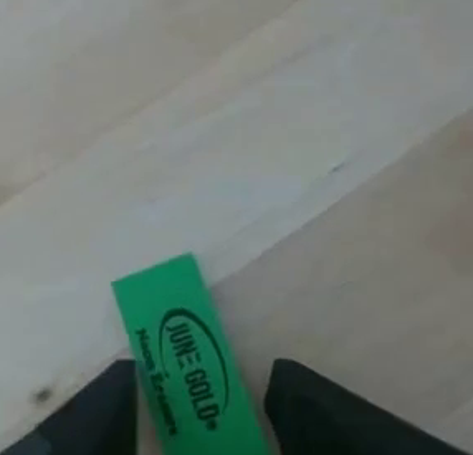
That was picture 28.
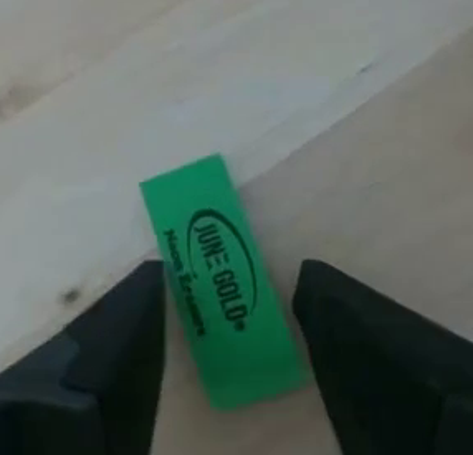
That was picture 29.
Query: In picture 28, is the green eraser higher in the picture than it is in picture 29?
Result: no
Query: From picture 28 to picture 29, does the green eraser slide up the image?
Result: yes
